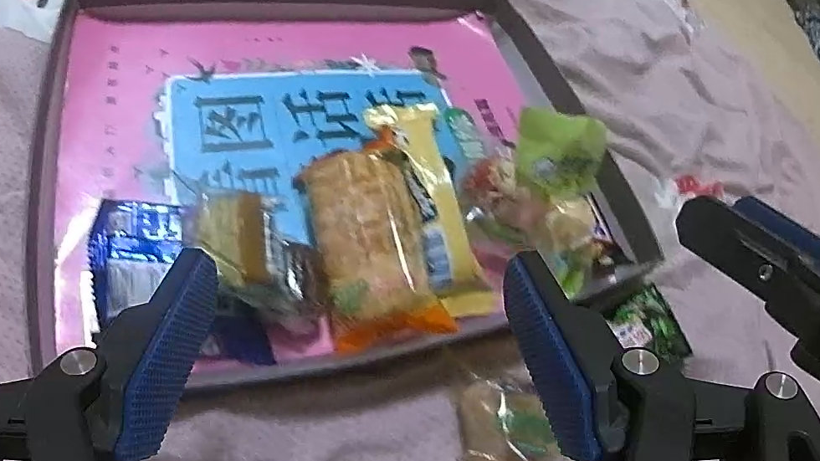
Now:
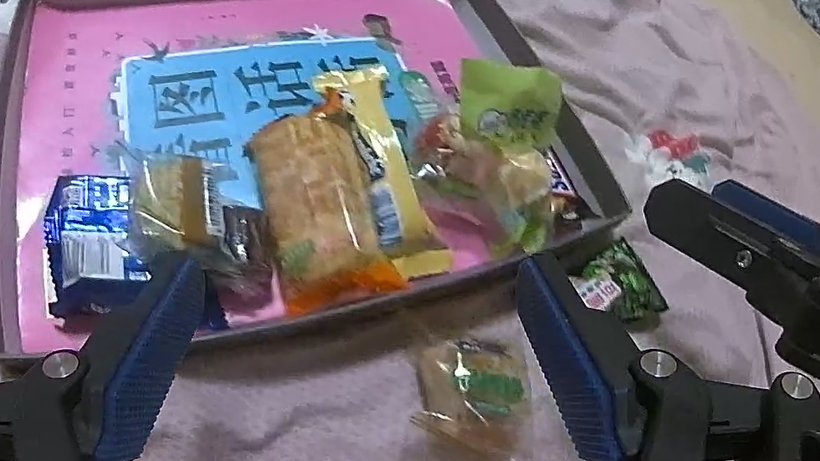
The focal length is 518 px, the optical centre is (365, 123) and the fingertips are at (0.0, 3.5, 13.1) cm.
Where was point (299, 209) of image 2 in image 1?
[353, 248]
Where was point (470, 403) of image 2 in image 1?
[512, 444]
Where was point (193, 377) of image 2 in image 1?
[241, 413]
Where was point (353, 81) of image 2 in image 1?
[404, 117]
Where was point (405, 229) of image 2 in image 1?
[455, 271]
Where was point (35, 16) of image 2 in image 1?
[76, 25]
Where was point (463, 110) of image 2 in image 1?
[517, 157]
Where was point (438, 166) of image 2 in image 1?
[488, 209]
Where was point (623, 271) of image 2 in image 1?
[654, 317]
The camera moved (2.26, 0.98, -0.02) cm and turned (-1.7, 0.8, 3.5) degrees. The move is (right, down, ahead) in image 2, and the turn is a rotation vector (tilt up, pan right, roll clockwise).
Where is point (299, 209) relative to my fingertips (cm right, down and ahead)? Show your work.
In image 1: (353, 248)
Lens distortion: small
Corrected for the turn = (353, 248) rotated by (1.7, -0.8, -3.5) degrees = (353, 233)
Shift in x = 353 - 299 = 54 px
Pixels from centre = 353 - 365 = -12 px
Depth = (focal length * move right - pixels from centre * move ahead) / shift = (518 * 2.26 - (-12) * (-0.02)) / 54 = (1170.68 - 0.24) / 54 = 1170.44 / 54 = 21.7 cm
Right of the camera = (x - centre x) * depth / focal length = (299 - 365) * 21.7 / 518 = -2.8 cm
Down from the camera = (y - centre y) * depth / focal length = (209 - 123) * 21.7 / 518 = 3.6 cm
From the fingertips = (right, down, depth) - fingertips = (-2.8, 3.6, 21.7) - (0.0, 3.5, 13.1) = (-2.8, 0.1, 8.6) cm
Between the fingers? no
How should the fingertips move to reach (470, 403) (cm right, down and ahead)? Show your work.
In image 1: (512, 444)
Lens distortion: too large to triangulate
Estimated depth ~ 17.3 cm
Right of the camera ~ 4.0 cm
Down from the camera ~ 10.7 cm
From the fingertips = (right, down, depth) - fingertips = (4.0, 10.7, 17.3) - (0.0, 3.5, 13.1) = (4.0, 7.2, 4.2) cm
Between the fingers? no
